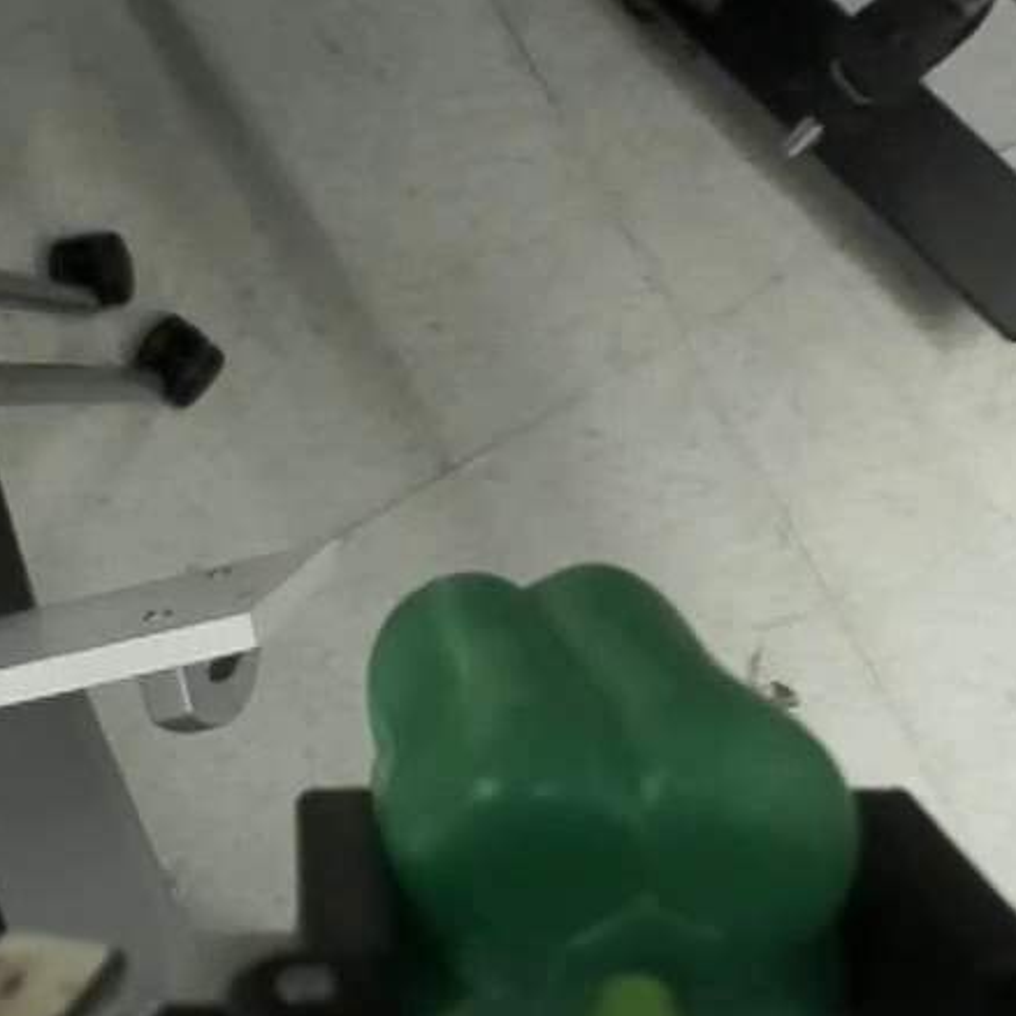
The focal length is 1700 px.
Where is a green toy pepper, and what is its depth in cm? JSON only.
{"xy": [606, 755], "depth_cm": 14.9}
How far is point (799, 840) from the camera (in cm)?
14.7
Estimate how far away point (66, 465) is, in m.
1.24
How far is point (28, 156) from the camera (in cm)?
121.3
